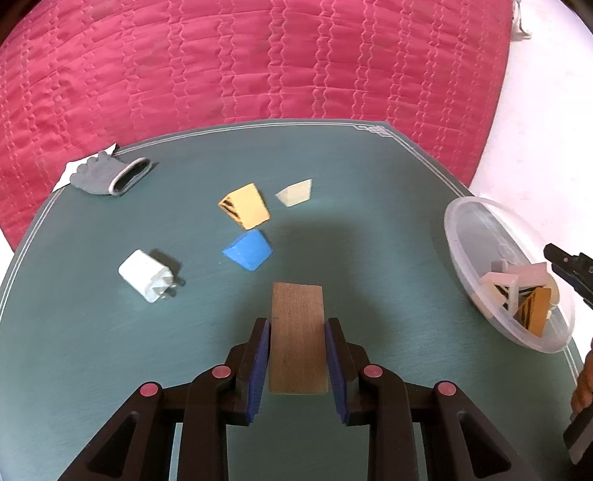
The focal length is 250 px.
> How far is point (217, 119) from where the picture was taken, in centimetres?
Approximately 46.0 centimetres.
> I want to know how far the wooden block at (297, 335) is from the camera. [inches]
Approximately 4.4 inches.
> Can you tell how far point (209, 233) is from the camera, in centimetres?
Approximately 23.6 centimetres.
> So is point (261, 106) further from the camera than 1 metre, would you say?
No.
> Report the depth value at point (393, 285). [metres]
Approximately 0.203 metres.
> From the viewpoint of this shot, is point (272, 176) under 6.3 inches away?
No.
